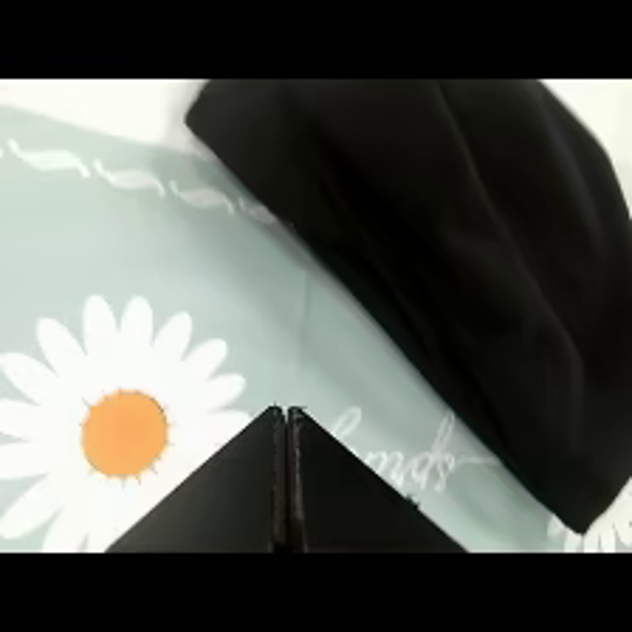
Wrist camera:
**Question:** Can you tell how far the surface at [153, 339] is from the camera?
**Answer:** About 11.9 in

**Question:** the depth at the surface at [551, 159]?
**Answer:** About 16.6 in

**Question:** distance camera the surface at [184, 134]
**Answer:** About 12.5 in

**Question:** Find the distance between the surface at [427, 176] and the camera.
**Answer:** About 14.5 in

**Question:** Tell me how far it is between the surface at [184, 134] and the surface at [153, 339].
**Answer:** About 3.9 in

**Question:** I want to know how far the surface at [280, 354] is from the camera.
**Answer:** About 13.2 in

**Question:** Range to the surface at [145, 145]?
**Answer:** About 12.1 in

